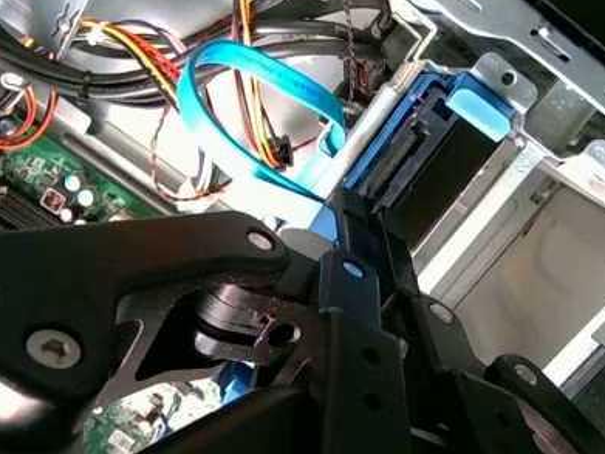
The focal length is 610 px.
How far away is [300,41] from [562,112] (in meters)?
0.113

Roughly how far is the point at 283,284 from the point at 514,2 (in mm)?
82

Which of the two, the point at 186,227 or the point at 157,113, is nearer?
the point at 186,227

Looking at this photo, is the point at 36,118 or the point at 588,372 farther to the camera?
the point at 36,118

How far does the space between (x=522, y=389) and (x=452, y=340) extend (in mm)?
16

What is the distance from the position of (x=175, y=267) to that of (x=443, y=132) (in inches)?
3.67

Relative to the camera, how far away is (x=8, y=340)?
0.229 feet

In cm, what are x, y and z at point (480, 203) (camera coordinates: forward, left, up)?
(16.5, -4.8, 0.6)

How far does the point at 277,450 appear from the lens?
0.077m

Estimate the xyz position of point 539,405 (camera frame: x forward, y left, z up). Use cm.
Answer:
(10.7, -4.3, -3.2)

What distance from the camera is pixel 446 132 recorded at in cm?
16.3

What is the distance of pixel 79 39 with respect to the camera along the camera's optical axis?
0.952 feet

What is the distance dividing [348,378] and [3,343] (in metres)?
0.045

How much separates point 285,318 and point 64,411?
0.048 metres

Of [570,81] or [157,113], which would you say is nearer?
[570,81]

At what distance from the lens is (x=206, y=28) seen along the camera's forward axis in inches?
12.25

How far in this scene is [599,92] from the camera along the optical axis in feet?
0.467

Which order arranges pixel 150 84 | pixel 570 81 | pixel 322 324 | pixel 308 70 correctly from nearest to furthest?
pixel 322 324 → pixel 570 81 → pixel 150 84 → pixel 308 70

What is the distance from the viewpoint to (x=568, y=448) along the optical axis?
10.1 centimetres

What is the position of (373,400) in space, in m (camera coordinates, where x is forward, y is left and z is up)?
(0.084, -0.010, -0.024)

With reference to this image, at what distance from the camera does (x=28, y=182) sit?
0.324 metres

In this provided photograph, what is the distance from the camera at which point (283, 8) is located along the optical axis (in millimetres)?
243

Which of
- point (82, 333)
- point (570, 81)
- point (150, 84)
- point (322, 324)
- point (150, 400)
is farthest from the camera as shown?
point (150, 400)
